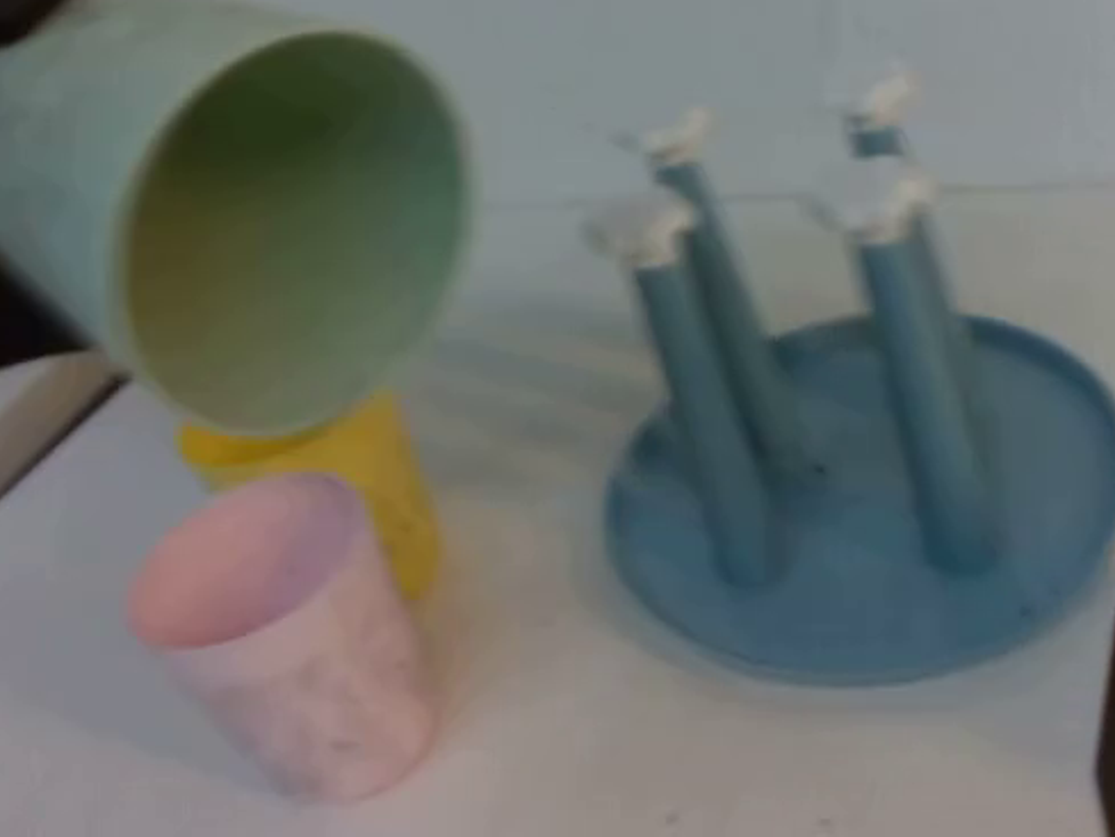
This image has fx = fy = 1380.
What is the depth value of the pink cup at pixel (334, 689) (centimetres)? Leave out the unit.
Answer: 39.7
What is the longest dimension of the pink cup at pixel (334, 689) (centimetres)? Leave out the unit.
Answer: 10.2
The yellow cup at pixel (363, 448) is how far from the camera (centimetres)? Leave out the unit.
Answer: 46.8
